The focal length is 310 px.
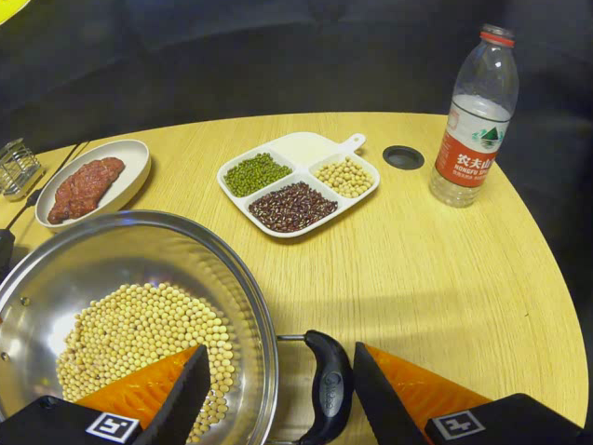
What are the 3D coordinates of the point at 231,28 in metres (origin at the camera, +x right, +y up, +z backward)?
(-0.101, 0.362, -0.383)

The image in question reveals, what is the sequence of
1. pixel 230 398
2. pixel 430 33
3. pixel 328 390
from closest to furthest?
1. pixel 328 390
2. pixel 230 398
3. pixel 430 33

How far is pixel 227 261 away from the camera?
18.5 centimetres

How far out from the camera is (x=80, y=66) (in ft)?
1.31

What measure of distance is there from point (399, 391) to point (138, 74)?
61.9 cm

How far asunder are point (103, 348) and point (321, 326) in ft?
0.64

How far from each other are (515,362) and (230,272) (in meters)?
0.24

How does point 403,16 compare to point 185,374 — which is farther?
point 403,16

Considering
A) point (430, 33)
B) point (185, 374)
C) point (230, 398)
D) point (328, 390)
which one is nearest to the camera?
point (185, 374)

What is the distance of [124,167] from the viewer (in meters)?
0.42

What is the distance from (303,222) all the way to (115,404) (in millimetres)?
236

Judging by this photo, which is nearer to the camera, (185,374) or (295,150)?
(185,374)

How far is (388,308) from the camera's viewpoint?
0.737 ft

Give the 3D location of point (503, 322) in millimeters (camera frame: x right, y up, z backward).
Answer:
(179, -95, -197)

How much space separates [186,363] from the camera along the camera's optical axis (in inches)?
4.50

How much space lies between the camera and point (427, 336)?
0.20m

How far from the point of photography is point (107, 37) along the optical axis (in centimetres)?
36.4

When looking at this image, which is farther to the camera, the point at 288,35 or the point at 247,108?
the point at 247,108

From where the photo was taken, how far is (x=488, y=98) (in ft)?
0.66

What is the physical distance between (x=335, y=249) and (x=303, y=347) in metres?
0.11

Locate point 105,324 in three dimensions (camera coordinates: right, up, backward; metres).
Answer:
(-0.175, -0.107, -0.219)

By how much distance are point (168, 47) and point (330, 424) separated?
1.947 feet

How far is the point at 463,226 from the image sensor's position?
0.909 ft
